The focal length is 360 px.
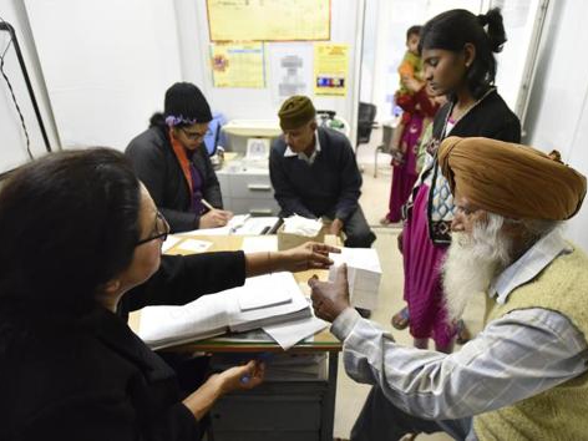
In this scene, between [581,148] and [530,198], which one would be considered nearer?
[530,198]

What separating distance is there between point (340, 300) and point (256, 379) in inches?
14.5

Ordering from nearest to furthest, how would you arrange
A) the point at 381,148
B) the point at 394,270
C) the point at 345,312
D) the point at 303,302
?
the point at 345,312 < the point at 303,302 < the point at 394,270 < the point at 381,148

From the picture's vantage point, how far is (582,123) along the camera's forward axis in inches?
56.0

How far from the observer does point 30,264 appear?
0.58m

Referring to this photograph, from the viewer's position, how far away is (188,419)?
0.88 meters

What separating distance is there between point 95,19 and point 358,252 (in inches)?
77.9

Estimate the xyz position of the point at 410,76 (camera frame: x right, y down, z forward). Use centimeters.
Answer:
(90, -111, 273)

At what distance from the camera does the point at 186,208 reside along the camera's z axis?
2.18m

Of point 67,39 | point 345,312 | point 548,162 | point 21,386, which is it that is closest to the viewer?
point 21,386

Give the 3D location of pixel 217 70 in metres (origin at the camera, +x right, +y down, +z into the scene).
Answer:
(-0.64, -1.27, 3.07)

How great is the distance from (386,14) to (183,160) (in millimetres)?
4355

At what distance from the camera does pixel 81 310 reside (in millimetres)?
659

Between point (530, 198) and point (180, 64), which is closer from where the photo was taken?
point (530, 198)

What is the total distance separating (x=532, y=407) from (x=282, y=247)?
0.89 metres

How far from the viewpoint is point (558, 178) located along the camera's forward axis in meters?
0.76

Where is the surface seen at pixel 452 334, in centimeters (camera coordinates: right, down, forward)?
(72, 52, 160)

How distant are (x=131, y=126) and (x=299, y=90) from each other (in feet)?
4.49

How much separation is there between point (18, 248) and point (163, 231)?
269mm

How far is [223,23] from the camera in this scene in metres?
2.88

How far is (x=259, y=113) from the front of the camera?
3202 millimetres

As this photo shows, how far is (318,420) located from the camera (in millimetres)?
1287

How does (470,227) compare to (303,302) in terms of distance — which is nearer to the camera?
(470,227)
